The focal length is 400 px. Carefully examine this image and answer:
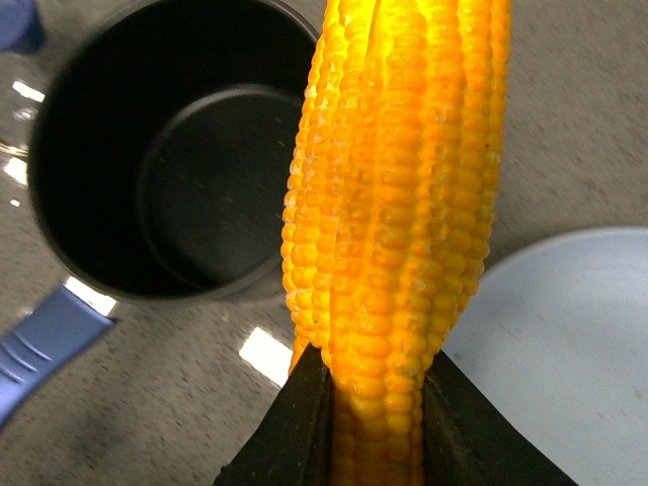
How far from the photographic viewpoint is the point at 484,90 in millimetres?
81

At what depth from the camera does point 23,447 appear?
0.871 feet

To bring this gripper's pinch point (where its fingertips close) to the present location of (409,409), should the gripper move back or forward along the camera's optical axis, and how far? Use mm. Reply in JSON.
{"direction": "back", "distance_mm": 23}

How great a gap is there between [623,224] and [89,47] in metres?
0.311

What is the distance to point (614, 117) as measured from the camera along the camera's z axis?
0.237 m

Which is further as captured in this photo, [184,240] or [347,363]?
[184,240]

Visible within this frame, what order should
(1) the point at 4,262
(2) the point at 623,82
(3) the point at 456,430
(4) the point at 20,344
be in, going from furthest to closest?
(1) the point at 4,262 → (2) the point at 623,82 → (4) the point at 20,344 → (3) the point at 456,430

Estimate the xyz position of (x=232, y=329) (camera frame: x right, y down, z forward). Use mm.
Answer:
(-58, 52, 255)

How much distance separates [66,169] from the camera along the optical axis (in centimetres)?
22.5

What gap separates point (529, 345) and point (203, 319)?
0.194m

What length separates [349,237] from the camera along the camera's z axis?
0.080 m

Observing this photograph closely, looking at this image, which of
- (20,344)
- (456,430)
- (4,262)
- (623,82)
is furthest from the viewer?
(4,262)

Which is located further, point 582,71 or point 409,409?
point 582,71

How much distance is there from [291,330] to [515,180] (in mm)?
162

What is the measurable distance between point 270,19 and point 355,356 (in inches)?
6.95

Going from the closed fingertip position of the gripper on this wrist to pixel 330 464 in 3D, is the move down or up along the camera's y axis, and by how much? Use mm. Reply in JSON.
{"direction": "down", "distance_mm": 20}

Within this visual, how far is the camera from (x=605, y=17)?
0.250m

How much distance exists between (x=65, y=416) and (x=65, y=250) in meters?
0.140

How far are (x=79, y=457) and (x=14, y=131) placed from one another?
0.807 ft

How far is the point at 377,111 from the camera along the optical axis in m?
0.080

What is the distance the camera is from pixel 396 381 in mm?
76

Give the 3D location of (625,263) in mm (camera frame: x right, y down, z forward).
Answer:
(154, 8, 204)

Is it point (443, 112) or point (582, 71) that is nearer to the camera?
point (443, 112)

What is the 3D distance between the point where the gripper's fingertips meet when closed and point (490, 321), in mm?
138

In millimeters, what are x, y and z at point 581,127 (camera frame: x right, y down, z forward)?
(154, -73, 240)

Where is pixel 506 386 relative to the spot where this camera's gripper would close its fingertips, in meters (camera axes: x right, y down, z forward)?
(0.090, 0.052, 0.114)

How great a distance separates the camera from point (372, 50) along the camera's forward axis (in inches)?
3.24
